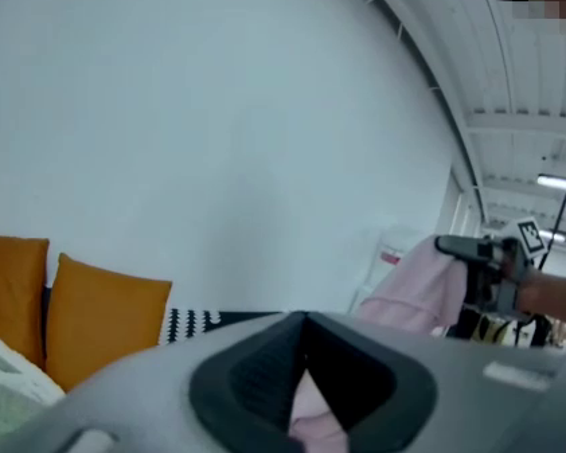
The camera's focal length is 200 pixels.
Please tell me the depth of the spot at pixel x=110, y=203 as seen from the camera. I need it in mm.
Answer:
636 millimeters
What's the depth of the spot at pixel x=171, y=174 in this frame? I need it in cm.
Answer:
74.0 centimeters
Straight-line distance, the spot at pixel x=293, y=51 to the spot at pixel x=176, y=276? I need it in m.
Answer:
1.246 meters
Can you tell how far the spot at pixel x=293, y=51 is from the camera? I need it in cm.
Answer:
84.5 centimeters
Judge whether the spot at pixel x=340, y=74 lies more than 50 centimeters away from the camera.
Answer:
Yes
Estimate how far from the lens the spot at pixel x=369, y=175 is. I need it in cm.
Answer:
133.4 centimeters
